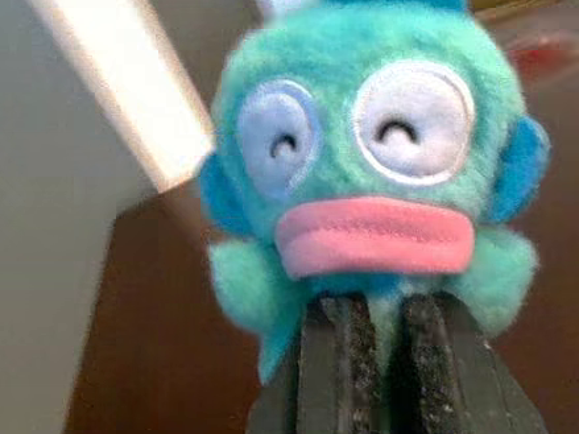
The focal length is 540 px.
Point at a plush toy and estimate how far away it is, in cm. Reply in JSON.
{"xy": [381, 148], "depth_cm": 9.1}
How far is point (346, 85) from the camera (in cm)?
9.2
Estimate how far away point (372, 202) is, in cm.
9.0
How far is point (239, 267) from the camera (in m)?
0.11
